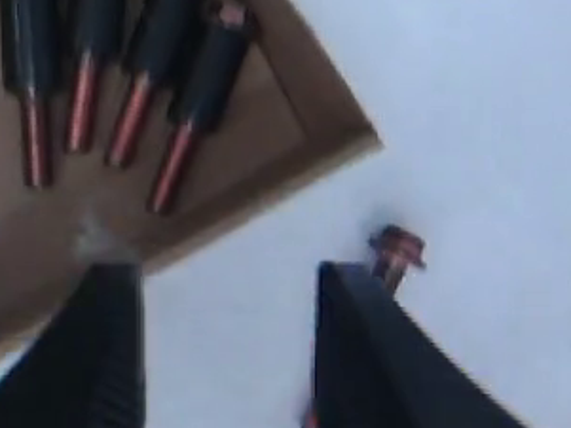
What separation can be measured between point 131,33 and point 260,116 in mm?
51

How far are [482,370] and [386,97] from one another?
0.10 meters

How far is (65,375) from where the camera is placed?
0.09 metres

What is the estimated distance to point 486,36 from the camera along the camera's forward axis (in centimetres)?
33.7

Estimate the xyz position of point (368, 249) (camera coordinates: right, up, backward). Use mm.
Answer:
(28, -11, -321)

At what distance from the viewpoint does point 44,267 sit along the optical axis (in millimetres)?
284

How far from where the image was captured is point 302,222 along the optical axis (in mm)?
313

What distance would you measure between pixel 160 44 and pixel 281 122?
0.05 metres

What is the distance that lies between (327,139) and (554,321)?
0.372 ft

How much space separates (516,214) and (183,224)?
0.12 metres

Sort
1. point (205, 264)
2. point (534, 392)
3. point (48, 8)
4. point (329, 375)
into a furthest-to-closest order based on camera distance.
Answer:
point (534, 392), point (205, 264), point (48, 8), point (329, 375)

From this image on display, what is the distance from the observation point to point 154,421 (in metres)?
0.30

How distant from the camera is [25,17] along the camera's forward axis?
0.26 meters

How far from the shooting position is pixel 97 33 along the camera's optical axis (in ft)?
0.89

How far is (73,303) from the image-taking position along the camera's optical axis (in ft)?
0.34

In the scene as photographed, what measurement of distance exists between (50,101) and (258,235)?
80mm

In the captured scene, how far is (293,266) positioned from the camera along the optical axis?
1.023 ft

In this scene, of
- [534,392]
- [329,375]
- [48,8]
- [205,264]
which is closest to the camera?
[329,375]

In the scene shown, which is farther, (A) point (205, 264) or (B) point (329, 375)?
(A) point (205, 264)

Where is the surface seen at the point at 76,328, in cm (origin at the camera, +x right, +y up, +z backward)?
(-2.2, -1.2, -9.8)

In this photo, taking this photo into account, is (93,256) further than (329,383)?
Yes

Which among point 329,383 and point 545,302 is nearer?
point 329,383

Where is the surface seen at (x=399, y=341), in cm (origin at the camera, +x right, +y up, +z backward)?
(1.1, -1.3, -9.8)
